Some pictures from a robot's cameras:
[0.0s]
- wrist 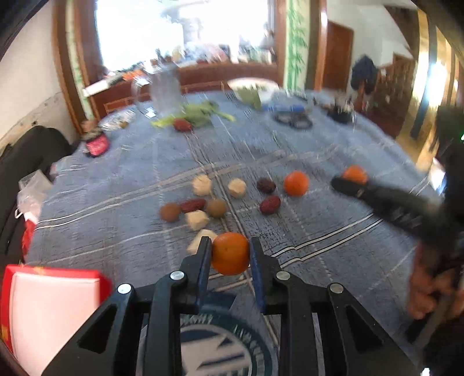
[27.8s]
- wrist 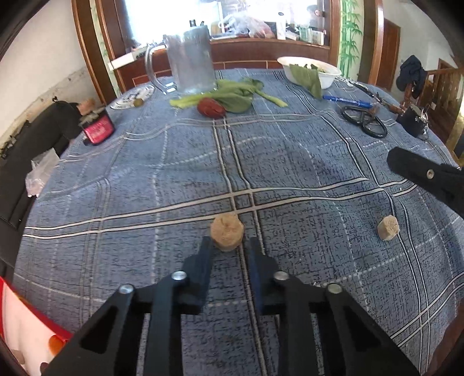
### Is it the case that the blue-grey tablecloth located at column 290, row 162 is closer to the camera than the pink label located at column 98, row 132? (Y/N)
Y.

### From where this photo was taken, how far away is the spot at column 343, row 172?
About 14.8 centimetres.

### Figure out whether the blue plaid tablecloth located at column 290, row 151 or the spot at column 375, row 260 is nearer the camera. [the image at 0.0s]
The spot at column 375, row 260.

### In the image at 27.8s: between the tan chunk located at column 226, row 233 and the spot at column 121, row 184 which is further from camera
The spot at column 121, row 184.

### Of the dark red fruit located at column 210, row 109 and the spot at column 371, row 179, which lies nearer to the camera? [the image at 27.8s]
The spot at column 371, row 179.

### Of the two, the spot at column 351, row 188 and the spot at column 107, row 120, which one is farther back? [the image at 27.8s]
The spot at column 107, row 120.

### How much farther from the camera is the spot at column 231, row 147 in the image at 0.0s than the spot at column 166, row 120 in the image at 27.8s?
3.9 centimetres.

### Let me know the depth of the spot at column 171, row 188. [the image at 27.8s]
About 16.5 centimetres.

